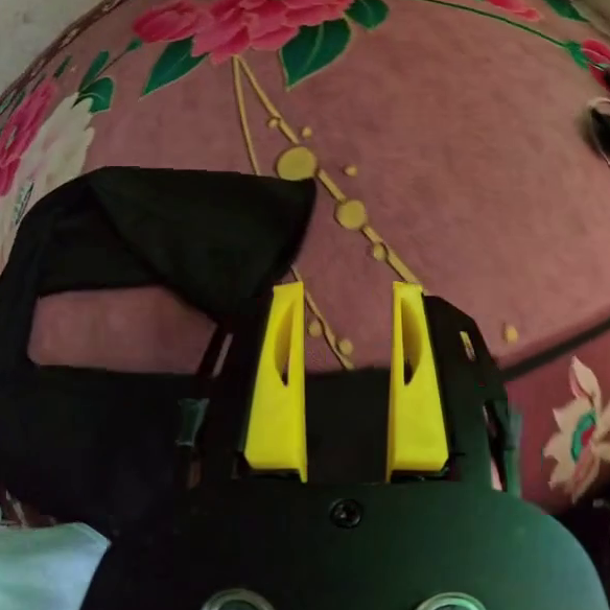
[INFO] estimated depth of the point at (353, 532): 0.043 m
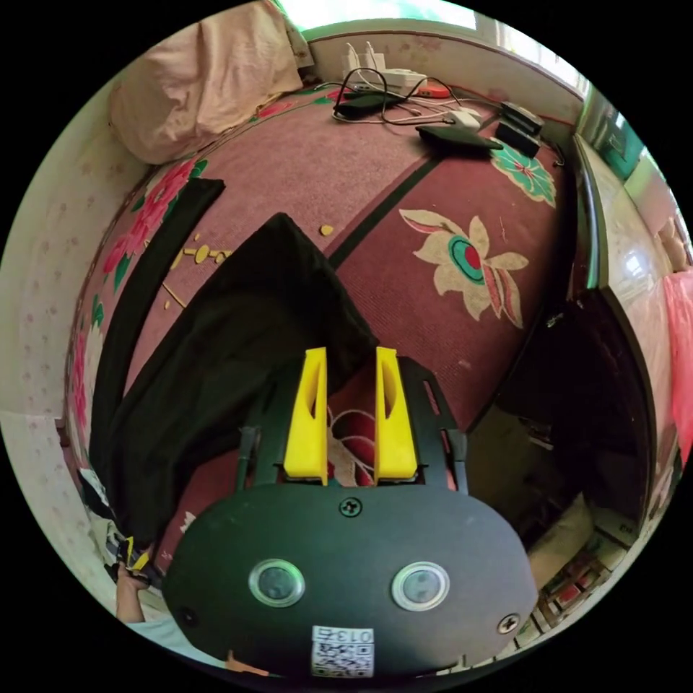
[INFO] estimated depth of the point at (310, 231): 0.217 m
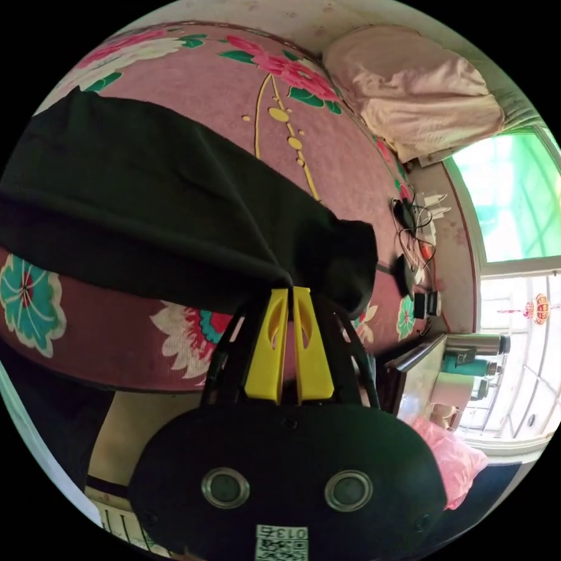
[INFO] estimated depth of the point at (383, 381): 0.232 m
